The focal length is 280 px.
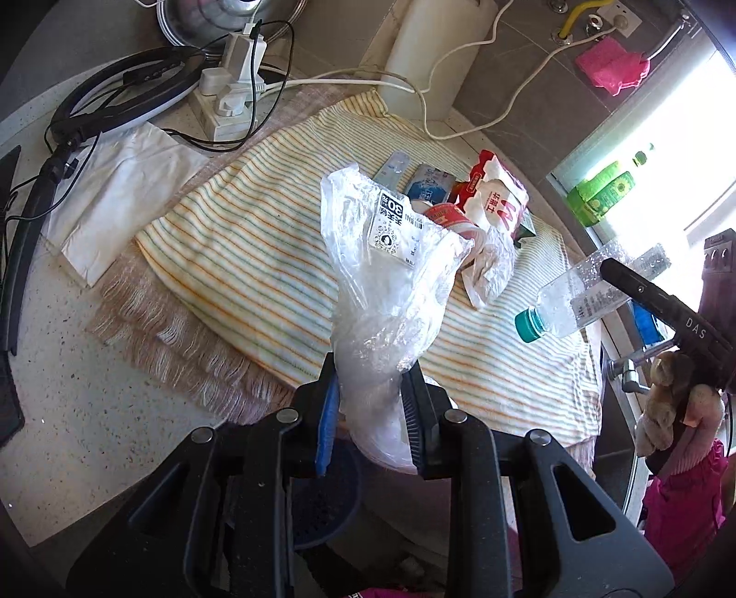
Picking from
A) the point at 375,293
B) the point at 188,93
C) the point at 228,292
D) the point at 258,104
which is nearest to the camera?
the point at 375,293

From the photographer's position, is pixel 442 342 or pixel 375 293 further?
pixel 442 342

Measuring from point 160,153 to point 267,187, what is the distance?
146 millimetres

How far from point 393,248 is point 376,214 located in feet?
0.059

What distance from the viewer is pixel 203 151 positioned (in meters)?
0.250

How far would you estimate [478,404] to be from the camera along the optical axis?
244mm

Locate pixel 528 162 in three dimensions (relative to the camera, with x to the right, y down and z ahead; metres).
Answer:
(0.373, -0.306, 0.537)

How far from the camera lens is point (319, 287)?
9.02 inches

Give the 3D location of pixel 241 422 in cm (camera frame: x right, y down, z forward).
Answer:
(-9.1, 9.3, 17.2)

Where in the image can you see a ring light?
(119, 91)

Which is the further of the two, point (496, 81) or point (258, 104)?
point (496, 81)

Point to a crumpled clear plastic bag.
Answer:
(390, 266)

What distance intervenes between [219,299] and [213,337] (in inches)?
1.12

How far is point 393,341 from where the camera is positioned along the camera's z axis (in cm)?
10.1

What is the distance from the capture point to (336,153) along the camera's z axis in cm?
32.8

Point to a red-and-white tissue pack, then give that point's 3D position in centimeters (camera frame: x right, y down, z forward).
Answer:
(499, 198), at (18.2, -13.3, 35.1)

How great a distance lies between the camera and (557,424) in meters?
0.270

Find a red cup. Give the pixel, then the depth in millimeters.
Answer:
(449,215), 261 millimeters

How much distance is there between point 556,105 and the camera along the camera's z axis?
1.377ft

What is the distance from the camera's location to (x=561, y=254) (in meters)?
0.502

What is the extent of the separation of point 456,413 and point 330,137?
0.368 meters

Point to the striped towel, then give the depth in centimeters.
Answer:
(257, 248), 22.3 centimeters
